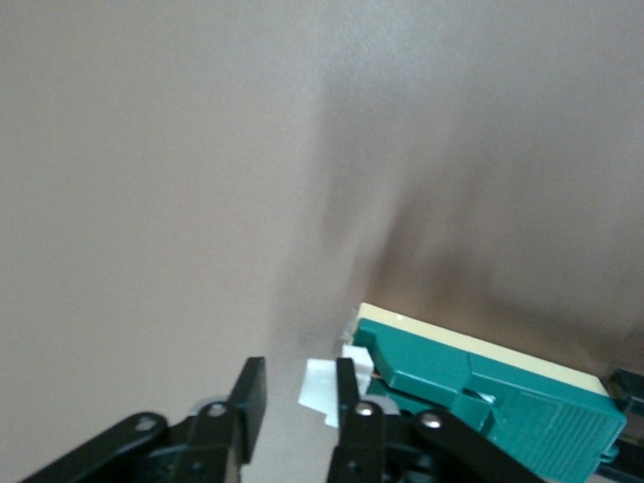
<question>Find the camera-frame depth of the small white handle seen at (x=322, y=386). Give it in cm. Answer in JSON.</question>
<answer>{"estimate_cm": 14.7}</answer>
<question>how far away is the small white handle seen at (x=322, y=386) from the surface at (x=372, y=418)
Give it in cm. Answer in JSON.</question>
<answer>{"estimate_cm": 3.8}</answer>
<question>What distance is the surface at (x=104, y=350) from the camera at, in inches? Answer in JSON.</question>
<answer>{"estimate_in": 9.7}</answer>
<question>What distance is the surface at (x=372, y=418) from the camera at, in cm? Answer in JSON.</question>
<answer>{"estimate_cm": 11.3}</answer>
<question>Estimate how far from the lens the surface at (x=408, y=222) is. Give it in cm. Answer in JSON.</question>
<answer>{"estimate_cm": 18.1}</answer>
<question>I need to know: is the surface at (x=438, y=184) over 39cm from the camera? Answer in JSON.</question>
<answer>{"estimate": false}</answer>
